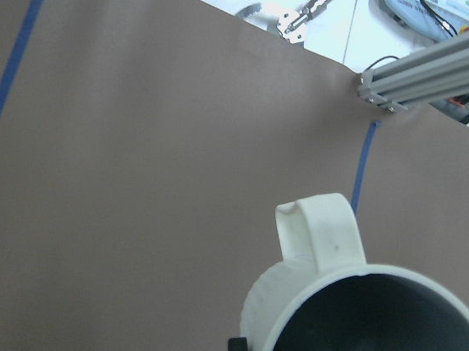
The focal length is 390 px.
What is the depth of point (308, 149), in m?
0.46
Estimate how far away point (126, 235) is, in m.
0.38
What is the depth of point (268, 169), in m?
0.44
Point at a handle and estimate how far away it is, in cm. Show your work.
Pixel: (318, 230)
Opposite edges: (311, 197), (327, 271)
Span in the image = √((327 - 311)² + (271 - 197)²) = 76 px
True span ≈ 2.9 cm
Distance = focal length × true span / span in the image = 390 × 2.9 / 76 = 14.9 cm
